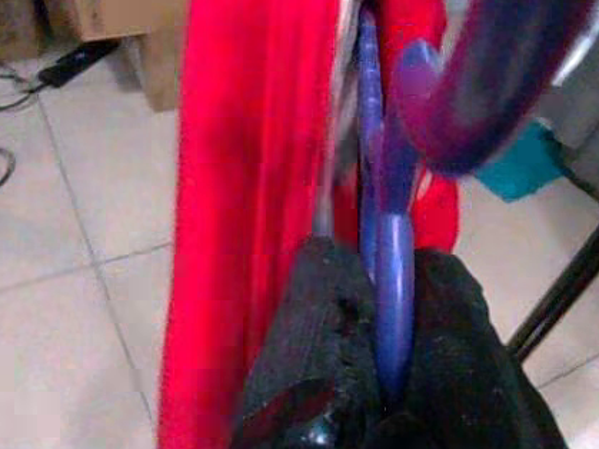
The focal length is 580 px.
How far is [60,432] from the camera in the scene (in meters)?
0.85

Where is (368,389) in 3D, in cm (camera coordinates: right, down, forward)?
(0.8, 1.8, 6.3)

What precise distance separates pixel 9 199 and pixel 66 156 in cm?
14.1

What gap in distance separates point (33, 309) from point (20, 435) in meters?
0.20

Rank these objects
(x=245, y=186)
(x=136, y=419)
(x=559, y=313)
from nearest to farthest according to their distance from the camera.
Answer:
(x=245, y=186) → (x=559, y=313) → (x=136, y=419)

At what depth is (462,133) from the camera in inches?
2.24

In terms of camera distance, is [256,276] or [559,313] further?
[559,313]

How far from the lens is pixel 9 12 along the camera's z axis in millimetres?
1253

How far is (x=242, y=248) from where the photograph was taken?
0.375 feet

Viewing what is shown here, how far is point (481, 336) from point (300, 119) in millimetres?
60

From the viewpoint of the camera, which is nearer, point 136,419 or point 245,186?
point 245,186

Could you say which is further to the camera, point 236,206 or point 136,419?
point 136,419

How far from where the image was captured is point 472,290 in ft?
0.24

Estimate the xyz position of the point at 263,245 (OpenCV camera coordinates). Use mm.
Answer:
(-7, 4, 115)

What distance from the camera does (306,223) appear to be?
11.5 centimetres

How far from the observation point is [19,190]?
1096 mm

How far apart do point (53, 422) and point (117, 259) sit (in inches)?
11.48

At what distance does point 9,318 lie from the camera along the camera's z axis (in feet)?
3.11

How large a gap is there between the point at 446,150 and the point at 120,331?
963mm

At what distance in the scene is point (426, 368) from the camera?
0.214 feet

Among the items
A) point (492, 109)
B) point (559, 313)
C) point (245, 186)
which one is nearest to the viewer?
point (492, 109)

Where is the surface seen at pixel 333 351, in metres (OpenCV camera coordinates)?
(0.004, 0.014, 0.064)
